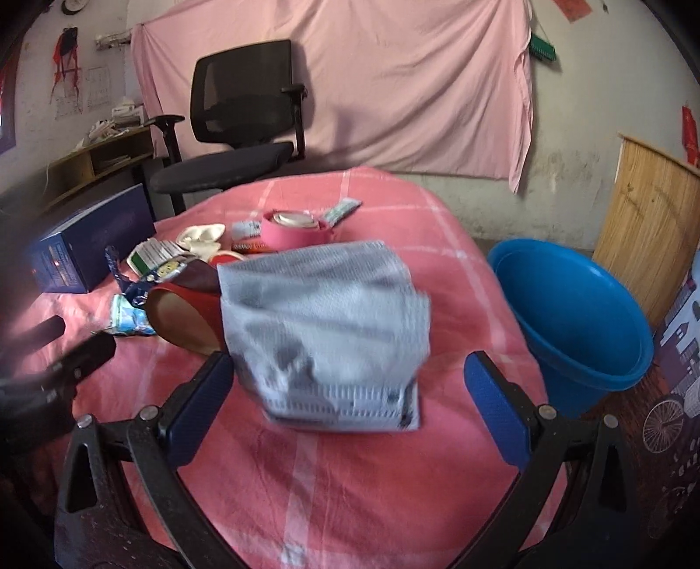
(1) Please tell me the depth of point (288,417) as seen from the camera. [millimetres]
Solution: Depth: 95mm.
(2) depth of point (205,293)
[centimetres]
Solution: Depth: 11.9cm.
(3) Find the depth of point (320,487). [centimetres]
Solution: I'd say 7.8cm.
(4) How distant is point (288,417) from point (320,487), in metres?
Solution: Just about 0.031m.
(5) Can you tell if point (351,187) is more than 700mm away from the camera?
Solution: Nope
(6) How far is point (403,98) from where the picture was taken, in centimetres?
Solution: Estimated at 90.2cm.
